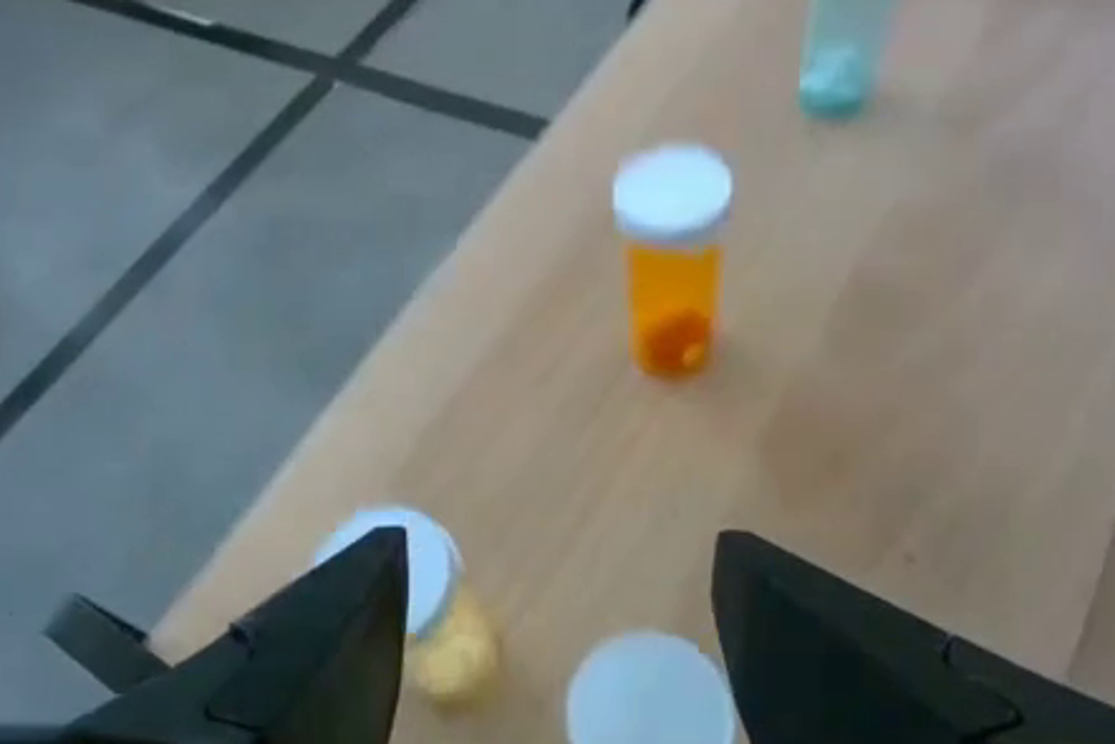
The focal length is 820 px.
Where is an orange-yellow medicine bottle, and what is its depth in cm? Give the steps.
Location: (674, 180)
Edges: (626, 261), (720, 261)
Span in the image = 720 - 626 = 94 px
Physical span ~ 2.2 cm
Distance = focal length * physical span / span in the image = 820 * 2.2 / 94 = 19.2 cm
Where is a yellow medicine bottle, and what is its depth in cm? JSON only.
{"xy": [442, 614], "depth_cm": 14.6}
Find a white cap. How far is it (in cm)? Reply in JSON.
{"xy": [652, 725], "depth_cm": 12.6}
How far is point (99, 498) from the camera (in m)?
1.454
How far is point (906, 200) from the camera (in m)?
0.243
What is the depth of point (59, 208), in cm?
188.2
